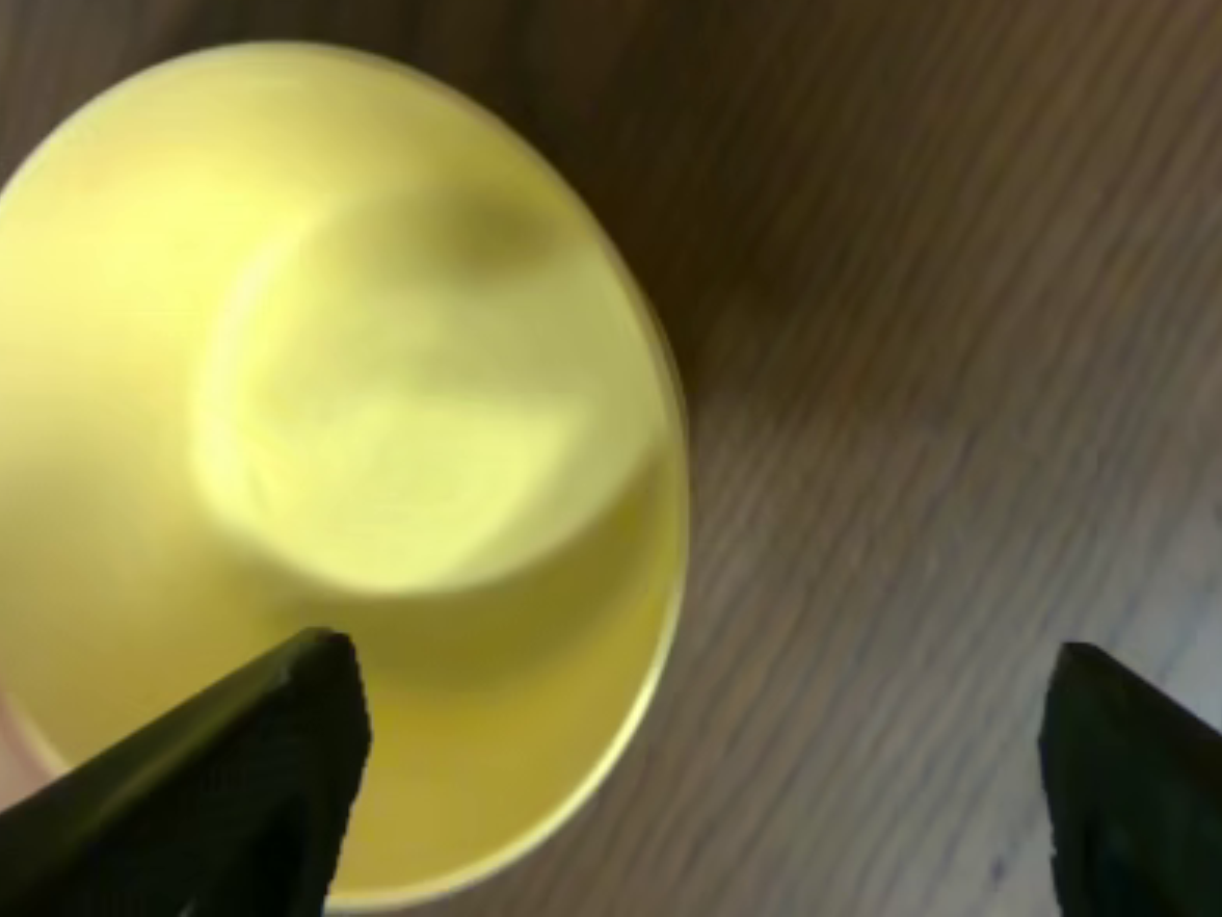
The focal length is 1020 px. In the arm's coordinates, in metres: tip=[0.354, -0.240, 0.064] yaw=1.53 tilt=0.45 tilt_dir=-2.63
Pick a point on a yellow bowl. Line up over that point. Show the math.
Yellow bowl: at (307, 413)
Where the gripper would land: (799, 546)
Error right in the picture ≈ -0.088 m
Error up in the picture ≈ 0.019 m
Picture right, in the arm's axes = (cos(yaw), sin(yaw)) = (cos(1.53), sin(1.53)) = (0.041, 0.999)
Picture up, in the arm's axes = (-sin(yaw), cos(yaw)) = (-0.999, 0.041)
Move = error right × picture right + error up × picture up = -0.088 × (0.041, 0.999) + 0.019 × (-0.999, 0.041) = (-0.023, -0.087) m
New position = tip + move = (0.354, -0.240) + (-0.023, -0.087) = (0.331, -0.327) m
Distance to move = √((-0.023)² + (-0.087)²) = 0.090 m
Lined up before the move (within 0.02 m)? 0.090 ≥ 0.02, so no
